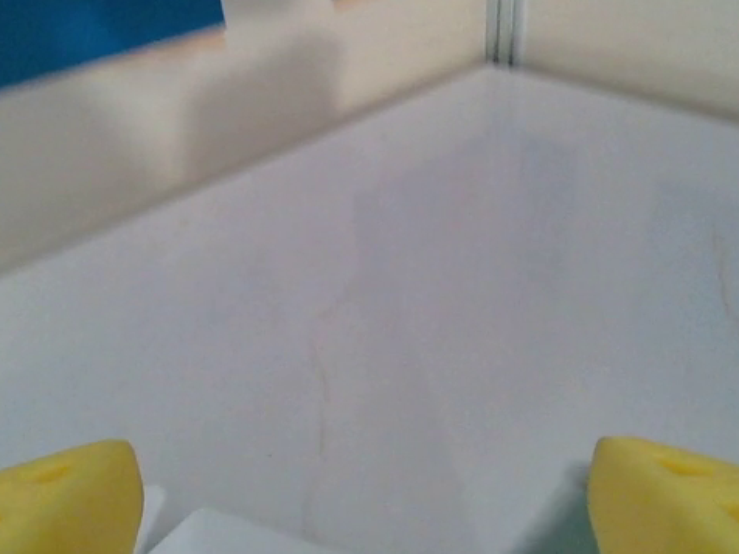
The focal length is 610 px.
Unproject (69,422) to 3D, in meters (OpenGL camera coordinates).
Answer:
(-0.176, -0.085, -0.356)

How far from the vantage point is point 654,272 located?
0.427 m

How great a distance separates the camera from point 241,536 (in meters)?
0.295

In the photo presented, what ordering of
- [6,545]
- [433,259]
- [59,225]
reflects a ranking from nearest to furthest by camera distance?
1. [6,545]
2. [433,259]
3. [59,225]

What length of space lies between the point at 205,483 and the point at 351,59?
1.628 feet

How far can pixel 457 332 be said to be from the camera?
1.290 feet

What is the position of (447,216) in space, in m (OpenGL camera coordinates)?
(0.064, 0.050, -0.501)

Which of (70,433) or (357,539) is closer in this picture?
(357,539)

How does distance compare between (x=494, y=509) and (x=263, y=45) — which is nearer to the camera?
(x=494, y=509)

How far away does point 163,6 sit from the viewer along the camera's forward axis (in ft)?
1.667

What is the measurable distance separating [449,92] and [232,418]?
0.495m

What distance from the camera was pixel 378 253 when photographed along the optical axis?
0.467 meters

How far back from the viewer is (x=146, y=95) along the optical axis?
20.92 inches

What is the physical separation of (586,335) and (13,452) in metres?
0.343

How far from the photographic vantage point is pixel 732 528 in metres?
0.066

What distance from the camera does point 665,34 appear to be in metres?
0.662

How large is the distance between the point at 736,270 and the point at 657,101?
35.5 cm

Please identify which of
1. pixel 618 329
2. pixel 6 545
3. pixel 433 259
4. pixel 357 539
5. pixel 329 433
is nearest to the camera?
pixel 6 545

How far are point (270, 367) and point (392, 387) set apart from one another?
3.04 inches

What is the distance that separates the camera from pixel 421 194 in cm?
53.1

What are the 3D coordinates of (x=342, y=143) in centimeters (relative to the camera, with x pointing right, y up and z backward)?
(-2.8, 13.8, -62.3)

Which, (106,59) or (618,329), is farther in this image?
(106,59)

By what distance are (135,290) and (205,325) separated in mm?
75
